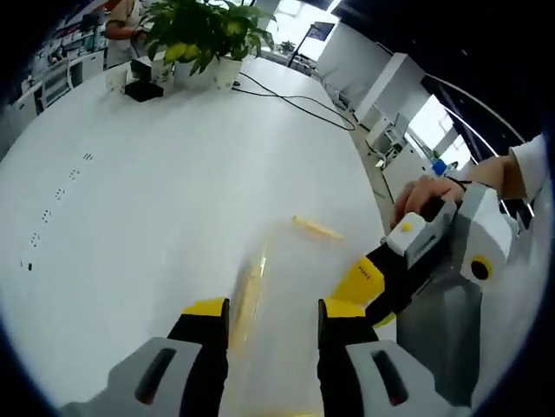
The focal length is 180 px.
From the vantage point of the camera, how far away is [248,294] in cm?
18.4

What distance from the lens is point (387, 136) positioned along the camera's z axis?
253.3 centimetres

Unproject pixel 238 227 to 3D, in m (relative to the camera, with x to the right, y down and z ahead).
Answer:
(-0.043, 0.015, 0.226)

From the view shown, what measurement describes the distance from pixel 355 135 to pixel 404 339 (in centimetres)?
375.9

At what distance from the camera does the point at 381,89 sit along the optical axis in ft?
10.180

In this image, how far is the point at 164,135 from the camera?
0.262 metres

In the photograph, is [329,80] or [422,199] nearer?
[422,199]

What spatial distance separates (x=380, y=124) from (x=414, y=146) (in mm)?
954

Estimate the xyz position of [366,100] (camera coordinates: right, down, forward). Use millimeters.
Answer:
(2397, -2971, 3600)

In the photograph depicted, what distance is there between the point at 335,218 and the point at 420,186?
190 millimetres

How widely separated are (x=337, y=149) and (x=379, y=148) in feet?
10.510

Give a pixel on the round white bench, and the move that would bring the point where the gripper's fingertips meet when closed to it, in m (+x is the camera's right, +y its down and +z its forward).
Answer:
(156,208), offset (-0.142, -0.059, 0.069)

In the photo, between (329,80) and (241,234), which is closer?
(241,234)

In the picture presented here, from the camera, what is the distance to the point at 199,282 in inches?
6.75

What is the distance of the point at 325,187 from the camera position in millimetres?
345

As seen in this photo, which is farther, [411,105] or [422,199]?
[411,105]

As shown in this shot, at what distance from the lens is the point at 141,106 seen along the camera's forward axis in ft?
0.938

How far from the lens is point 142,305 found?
0.132 meters
